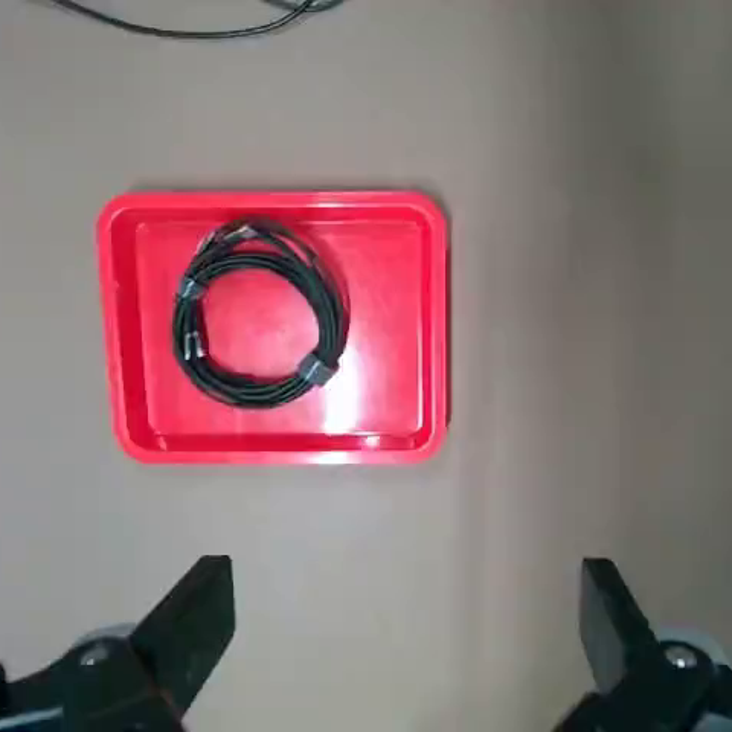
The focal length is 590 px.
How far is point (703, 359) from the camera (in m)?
0.608
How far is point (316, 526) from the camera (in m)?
0.635
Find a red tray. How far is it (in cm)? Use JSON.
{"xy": [382, 410], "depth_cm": 61.6}
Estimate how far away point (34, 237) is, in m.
0.588
